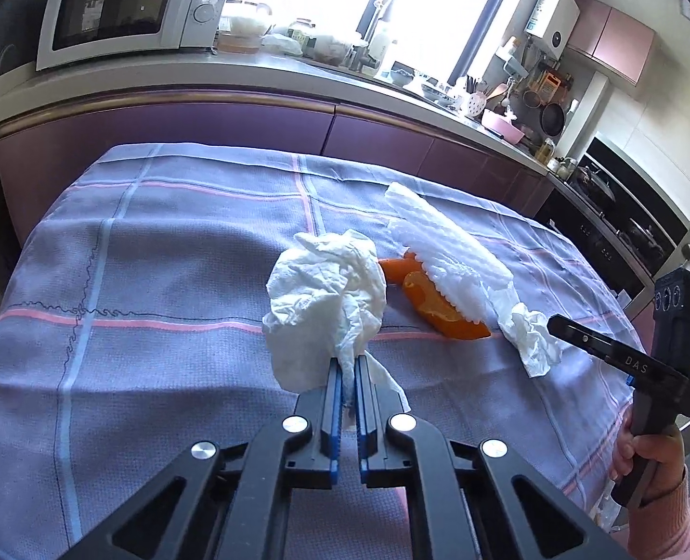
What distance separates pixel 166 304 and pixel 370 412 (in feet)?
0.427

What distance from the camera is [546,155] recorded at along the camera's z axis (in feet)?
4.841

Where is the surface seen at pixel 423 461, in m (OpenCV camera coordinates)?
(0.019, 0.044, 0.061)

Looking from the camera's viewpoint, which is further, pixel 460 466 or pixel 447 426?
pixel 447 426

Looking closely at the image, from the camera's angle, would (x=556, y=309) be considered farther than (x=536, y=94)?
No

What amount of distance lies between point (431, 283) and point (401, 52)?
4.759 feet

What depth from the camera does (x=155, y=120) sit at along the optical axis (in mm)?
373

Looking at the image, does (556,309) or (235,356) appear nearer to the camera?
(235,356)

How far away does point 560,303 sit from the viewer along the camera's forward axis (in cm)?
33.4

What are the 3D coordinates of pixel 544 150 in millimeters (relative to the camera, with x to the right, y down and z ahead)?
(1293, -856, 1475)

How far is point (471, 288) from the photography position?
182 mm

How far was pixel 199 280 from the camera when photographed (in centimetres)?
16.6

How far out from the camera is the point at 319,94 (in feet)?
1.653

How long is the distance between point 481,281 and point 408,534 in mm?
162

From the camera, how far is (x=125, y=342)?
0.123 meters

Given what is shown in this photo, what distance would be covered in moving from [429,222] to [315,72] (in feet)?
1.674

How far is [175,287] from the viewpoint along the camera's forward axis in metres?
0.157

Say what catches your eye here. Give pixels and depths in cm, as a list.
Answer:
- crumpled white paper tissue (323, 292): 12.2 cm
- blue checked tablecloth (150, 268): 15.6 cm
